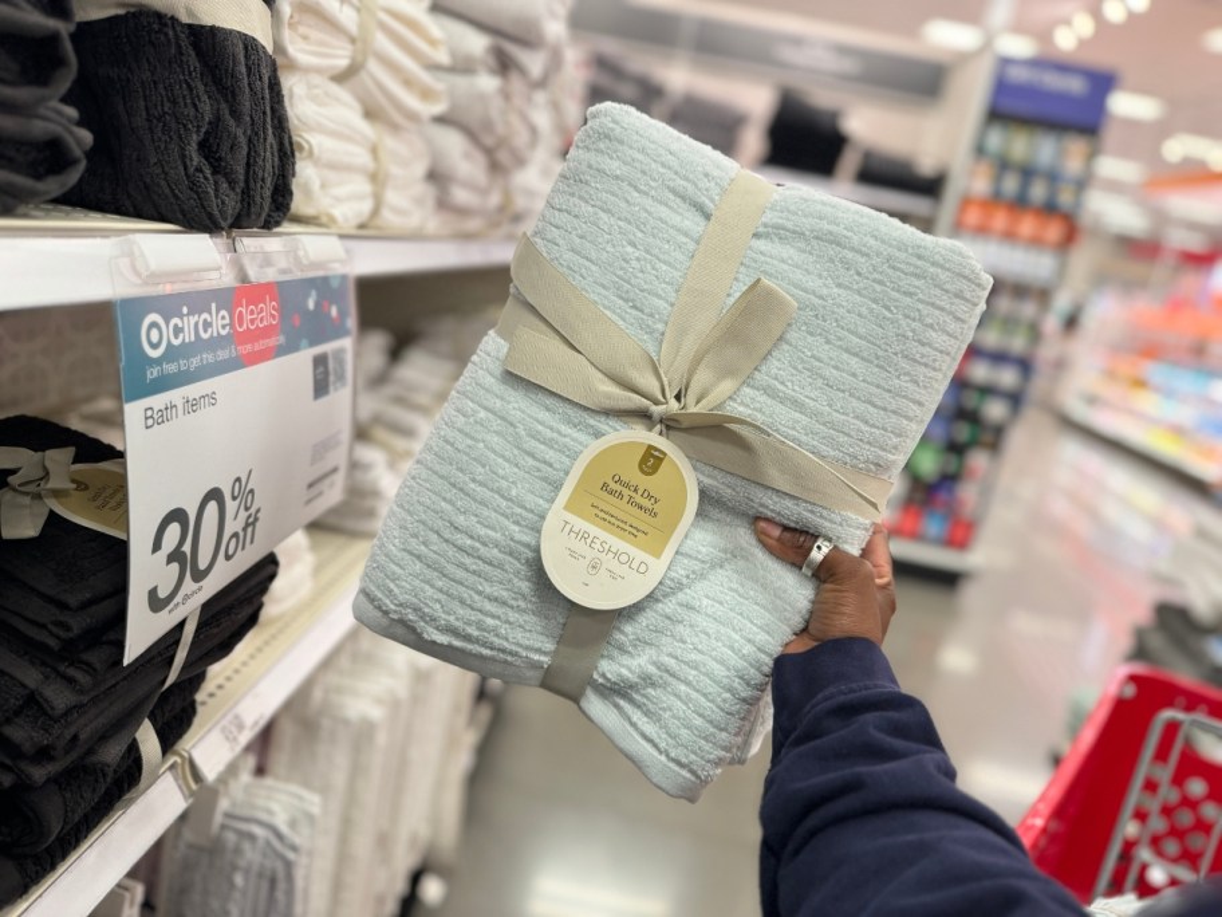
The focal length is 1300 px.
(1) What's the depth of the beige ribbon bow seen at x=685, y=359 in this frame?
Solution: 802 mm
(2) Work out how far the beige ribbon bow seen at x=685, y=359 is from the folded light blue bath towel seen at x=720, y=566.
Solution: 130 mm
(3) Camera-to-oval product tag seen at x=618, y=519 range?
Solution: 800 mm
(4) What's the z-distance of the hanging tag on shelf seen at x=227, y=409 from the camera?
Solution: 786 mm
(5) Estimate the camera's range to the folded light blue bath towel seen at x=720, y=566.
Solution: 810 mm
(6) Tell me how far into the scene point x=60, y=510 sits, measured from the camera.
Solution: 772 mm
(7) does point x=406, y=547 exceed 500 mm in distance from the camera
(yes/no)
Solution: yes
(8) If I'm looking through this camera, how far away is point x=706, y=334?
Solution: 800 mm
